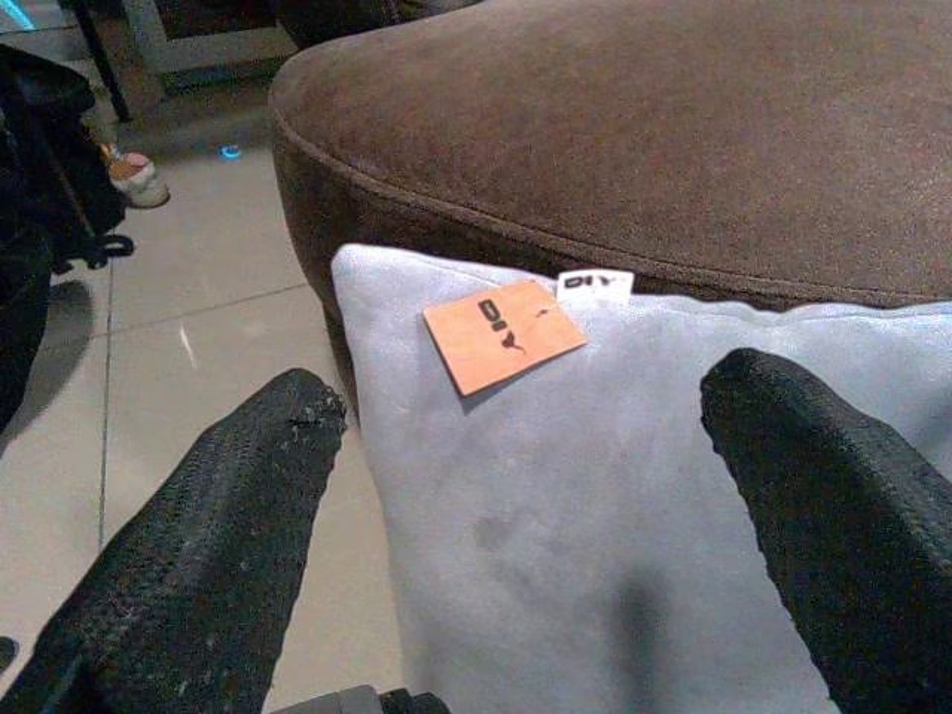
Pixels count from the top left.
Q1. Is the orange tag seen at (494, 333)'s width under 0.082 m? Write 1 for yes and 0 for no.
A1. 1

